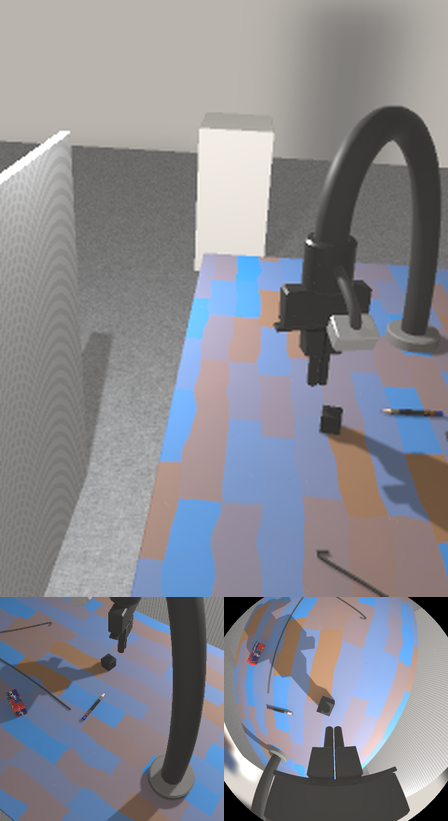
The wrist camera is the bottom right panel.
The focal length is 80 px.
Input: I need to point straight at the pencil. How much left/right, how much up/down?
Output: left: 0.138 m / up: 0.015 m
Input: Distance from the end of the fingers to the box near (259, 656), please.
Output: about 0.265 m
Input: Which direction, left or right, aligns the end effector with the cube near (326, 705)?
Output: left
